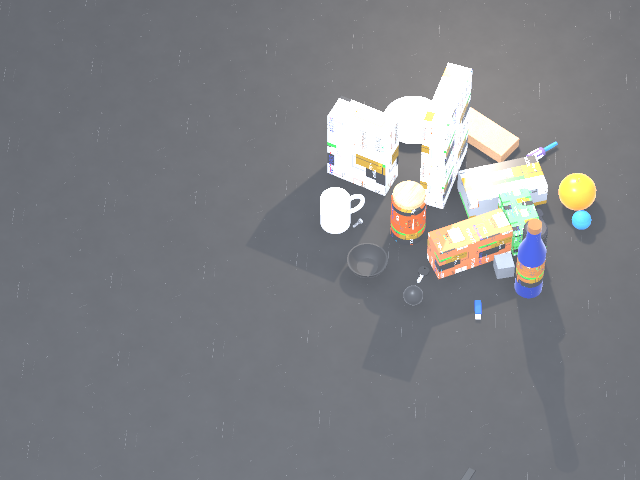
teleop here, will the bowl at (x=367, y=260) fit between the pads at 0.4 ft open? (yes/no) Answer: Yes.
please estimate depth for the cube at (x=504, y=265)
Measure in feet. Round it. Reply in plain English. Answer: Roughly 18 ft from the viewpoint.
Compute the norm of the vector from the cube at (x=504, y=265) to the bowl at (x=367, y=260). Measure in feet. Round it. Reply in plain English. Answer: My estimate is 1 ft.
